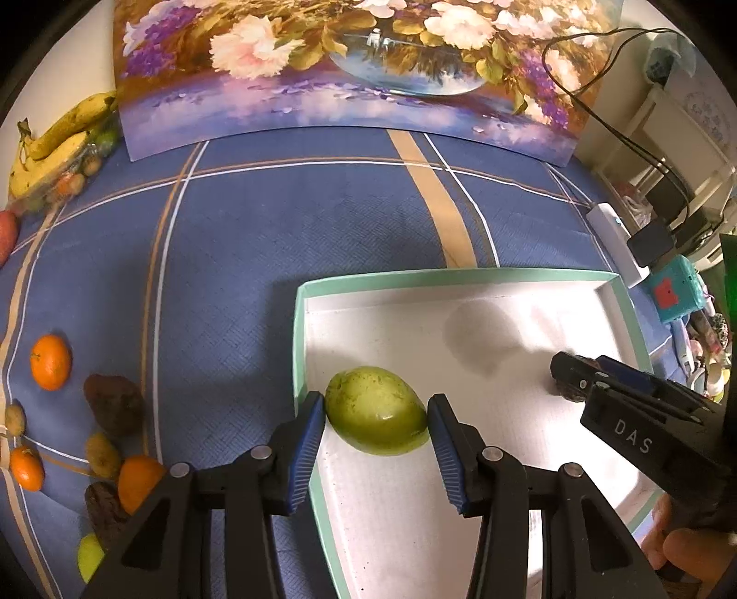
1. If the gripper fingers can only open to 3.5 inches, is the green mango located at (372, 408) narrow enough to fit between them?
yes
2. Compared with the green mango, is the white tray located at (477, 335) closer to the camera or farther from it?
farther
